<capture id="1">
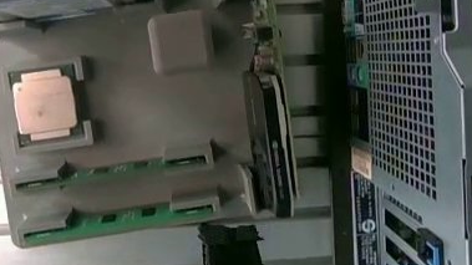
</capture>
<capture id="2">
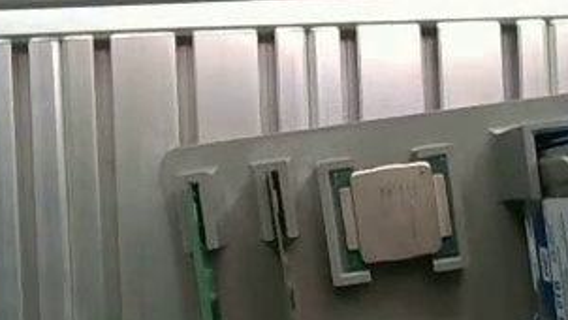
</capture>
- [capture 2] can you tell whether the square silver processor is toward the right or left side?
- Right
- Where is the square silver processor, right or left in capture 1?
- Left
